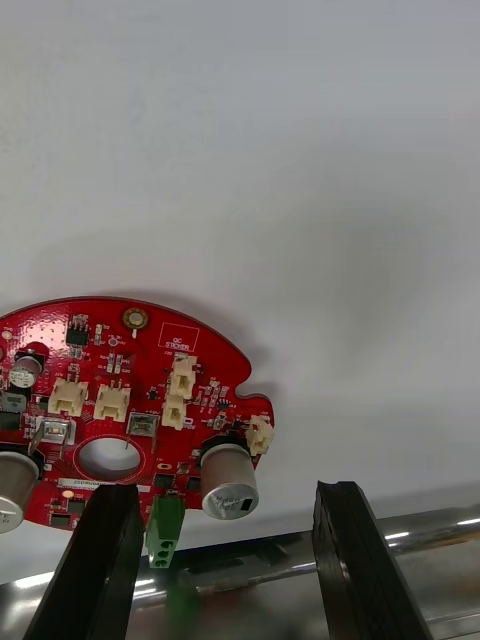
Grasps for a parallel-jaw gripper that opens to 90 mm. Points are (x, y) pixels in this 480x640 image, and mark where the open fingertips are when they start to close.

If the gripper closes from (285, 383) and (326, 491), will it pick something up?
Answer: No

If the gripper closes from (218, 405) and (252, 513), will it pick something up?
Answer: Yes

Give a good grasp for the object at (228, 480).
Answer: [[186, 439], [268, 487]]

